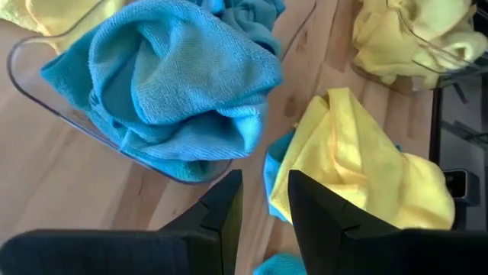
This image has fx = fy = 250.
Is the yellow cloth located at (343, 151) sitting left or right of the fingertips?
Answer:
Looks like right.
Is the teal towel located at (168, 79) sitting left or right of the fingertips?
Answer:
Looks like left.
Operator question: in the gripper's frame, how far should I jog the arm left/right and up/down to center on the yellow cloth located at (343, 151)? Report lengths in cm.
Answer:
Go 11.0 cm right and 6.2 cm down.
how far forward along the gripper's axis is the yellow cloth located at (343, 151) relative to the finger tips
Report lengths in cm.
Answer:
That'd be 18.6 cm.
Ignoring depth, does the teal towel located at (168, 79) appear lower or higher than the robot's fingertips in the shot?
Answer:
In the shot, the teal towel located at (168, 79) appears higher than the robot's fingertips.
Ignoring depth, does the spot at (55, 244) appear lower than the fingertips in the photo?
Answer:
Yes.
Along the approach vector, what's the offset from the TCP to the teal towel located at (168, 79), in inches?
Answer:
About 3.1 in.
